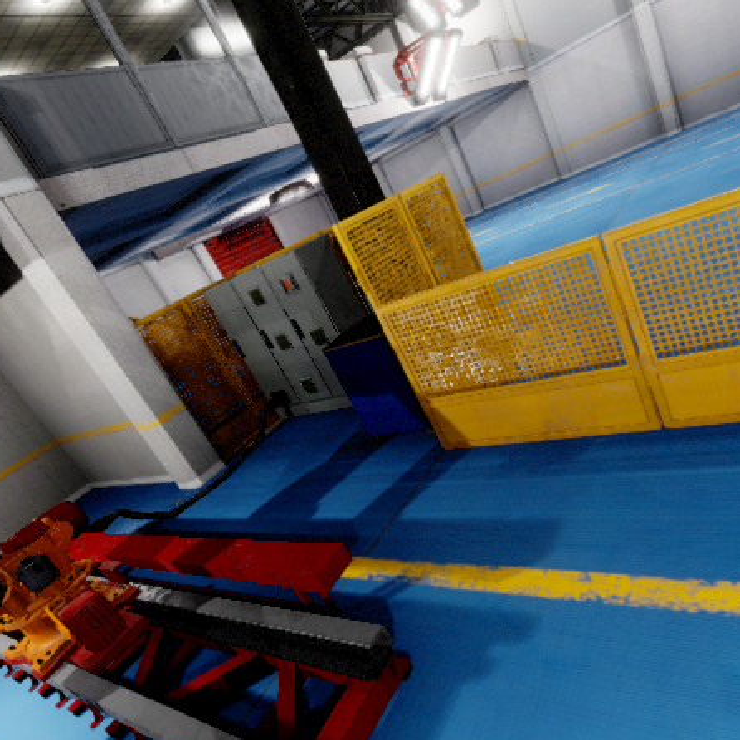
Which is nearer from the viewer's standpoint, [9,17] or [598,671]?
[598,671]

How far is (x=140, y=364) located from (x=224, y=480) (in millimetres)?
1823

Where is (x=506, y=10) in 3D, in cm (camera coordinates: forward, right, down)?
(1867, 494, -1267)

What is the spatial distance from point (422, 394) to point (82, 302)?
447 cm

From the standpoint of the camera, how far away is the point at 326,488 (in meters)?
5.49

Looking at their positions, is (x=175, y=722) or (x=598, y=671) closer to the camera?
(x=598, y=671)

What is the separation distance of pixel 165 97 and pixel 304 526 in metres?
7.01

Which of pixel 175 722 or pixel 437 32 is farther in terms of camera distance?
pixel 437 32

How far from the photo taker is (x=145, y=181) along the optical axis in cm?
801

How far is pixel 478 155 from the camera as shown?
864 inches

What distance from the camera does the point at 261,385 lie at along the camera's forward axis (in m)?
8.31

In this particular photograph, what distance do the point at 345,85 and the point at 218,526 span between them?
9.90m

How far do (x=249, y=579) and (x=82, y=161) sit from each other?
637cm

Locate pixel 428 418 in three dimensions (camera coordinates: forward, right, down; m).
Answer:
(4.96, 0.58, 0.47)

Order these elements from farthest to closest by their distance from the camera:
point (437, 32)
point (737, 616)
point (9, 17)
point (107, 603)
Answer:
point (437, 32), point (9, 17), point (107, 603), point (737, 616)

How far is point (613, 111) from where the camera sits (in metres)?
18.2

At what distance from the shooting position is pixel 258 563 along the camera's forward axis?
350 cm

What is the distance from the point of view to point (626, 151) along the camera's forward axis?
18.6 metres

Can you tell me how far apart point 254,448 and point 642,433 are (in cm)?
550

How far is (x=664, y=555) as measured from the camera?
268 cm

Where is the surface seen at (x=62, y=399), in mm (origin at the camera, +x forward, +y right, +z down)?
(8838, -4683, 472)

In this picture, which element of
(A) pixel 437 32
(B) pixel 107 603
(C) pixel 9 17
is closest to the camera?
(B) pixel 107 603

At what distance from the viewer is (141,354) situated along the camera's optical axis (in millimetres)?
7181
